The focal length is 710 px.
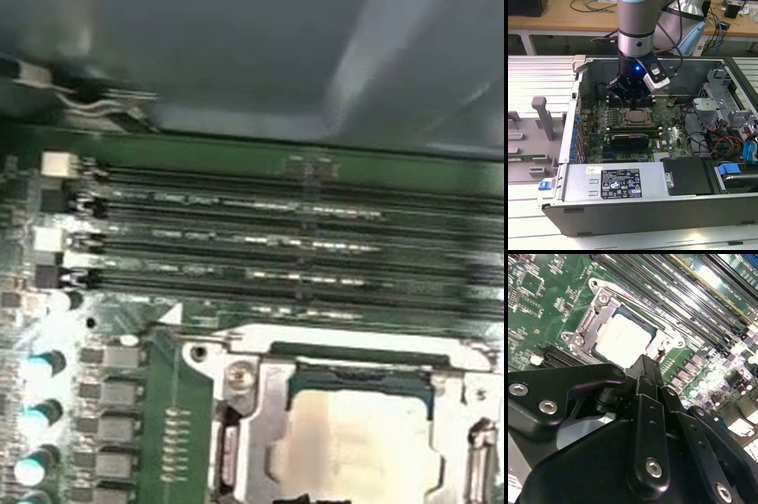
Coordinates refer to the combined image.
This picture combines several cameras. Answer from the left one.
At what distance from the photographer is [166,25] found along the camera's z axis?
12.7 cm

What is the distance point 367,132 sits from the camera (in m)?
0.193

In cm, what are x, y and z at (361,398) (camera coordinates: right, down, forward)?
(3.2, 4.2, 20.3)

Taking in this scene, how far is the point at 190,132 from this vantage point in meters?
0.212

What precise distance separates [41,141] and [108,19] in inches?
3.69

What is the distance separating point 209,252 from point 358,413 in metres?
0.064

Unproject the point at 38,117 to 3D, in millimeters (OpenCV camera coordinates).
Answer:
(-61, -39, 206)

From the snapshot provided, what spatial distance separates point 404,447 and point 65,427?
0.100m

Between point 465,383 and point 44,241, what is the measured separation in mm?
126

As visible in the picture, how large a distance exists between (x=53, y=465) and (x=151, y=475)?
0.029 meters

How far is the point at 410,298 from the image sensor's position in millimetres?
210

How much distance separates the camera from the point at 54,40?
144mm

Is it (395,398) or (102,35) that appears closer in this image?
(102,35)

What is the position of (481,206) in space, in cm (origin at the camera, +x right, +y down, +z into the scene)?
(6.9, -1.3, 21.0)

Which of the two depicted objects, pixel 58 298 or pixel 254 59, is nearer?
pixel 254 59

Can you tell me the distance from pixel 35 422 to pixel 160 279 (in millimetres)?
54

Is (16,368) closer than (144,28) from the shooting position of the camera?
No

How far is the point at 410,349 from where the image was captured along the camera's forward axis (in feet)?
0.688

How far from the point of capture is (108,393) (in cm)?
20.5

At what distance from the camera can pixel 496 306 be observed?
0.689ft

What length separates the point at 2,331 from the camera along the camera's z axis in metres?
0.212
